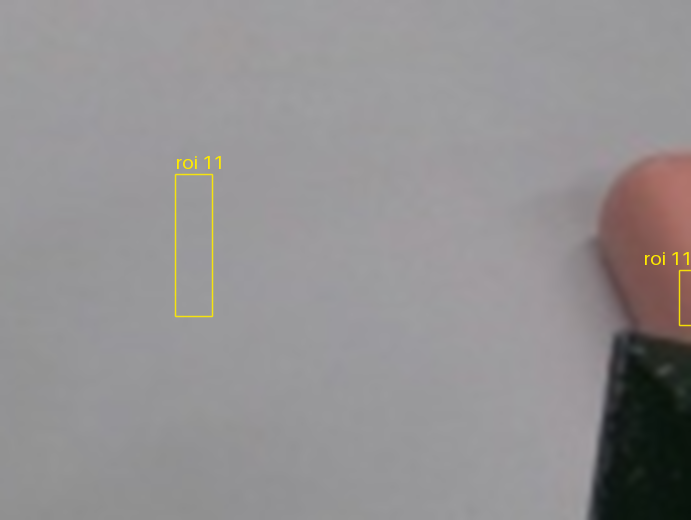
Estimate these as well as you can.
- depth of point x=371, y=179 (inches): 11
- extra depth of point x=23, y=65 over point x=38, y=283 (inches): 2
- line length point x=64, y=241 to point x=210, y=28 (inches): 4
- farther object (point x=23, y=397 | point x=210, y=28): point x=210, y=28
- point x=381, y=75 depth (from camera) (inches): 13
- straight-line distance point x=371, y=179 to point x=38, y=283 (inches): 4
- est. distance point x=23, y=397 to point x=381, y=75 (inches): 6
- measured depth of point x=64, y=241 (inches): 10
